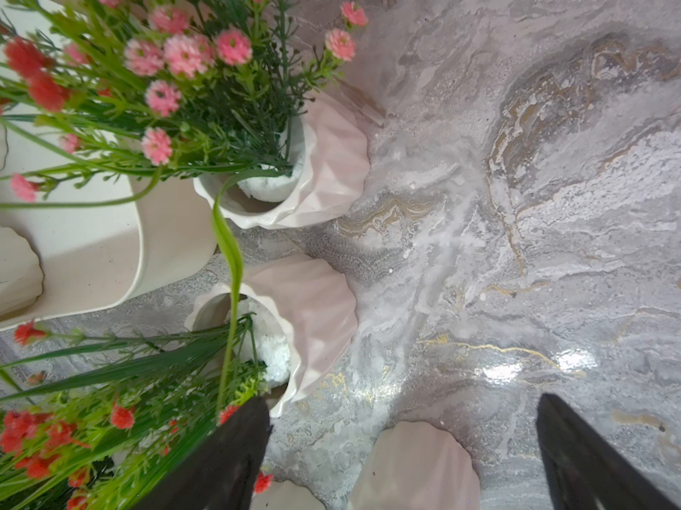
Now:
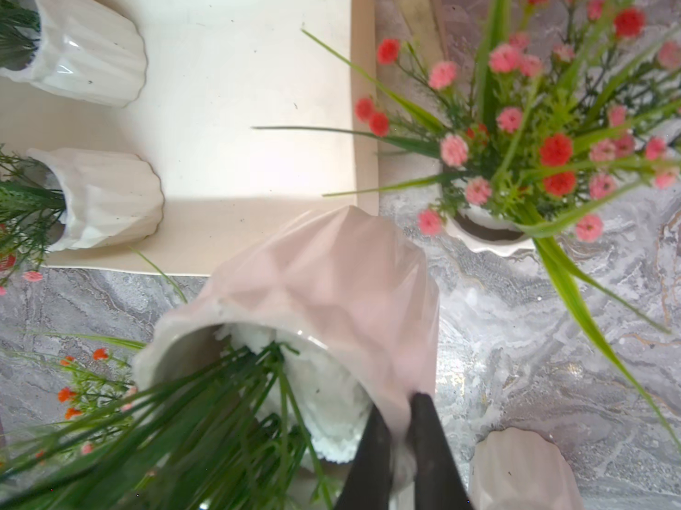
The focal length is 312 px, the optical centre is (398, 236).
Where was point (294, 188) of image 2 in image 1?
hidden
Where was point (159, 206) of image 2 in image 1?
[36, 265]
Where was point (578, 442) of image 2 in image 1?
[471, 423]
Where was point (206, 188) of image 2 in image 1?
[76, 238]
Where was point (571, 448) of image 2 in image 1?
[466, 432]
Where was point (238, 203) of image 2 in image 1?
[105, 245]
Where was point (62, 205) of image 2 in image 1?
out of view
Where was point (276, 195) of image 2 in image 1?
[134, 227]
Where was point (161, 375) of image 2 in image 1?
moved
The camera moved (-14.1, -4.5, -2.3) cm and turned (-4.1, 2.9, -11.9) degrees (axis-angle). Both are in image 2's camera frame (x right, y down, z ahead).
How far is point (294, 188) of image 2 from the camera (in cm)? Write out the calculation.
Same point in image 1: hidden, so can't triangulate
Estimated depth ≈ 30.4 cm
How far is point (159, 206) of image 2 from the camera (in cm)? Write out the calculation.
Same point in image 1: (36, 265)
Lens distortion: small
Without the rotation = (36, 265) rotated by (4.1, -2.9, 11.9) degrees = (-1, 162)
Parallax in x = -1 - 159 = -160 px
Pixels from centre = -1 - 398 = -399 px
Depth = (focal length * move right - pixels from centre * move ahead) / parallax = (312 * (-14.1) - (-399) * (-2.3)) / (-160) = (-4399.2 - 917.7) / (-160) = -5316.9 / (-160) = 33.2 cm
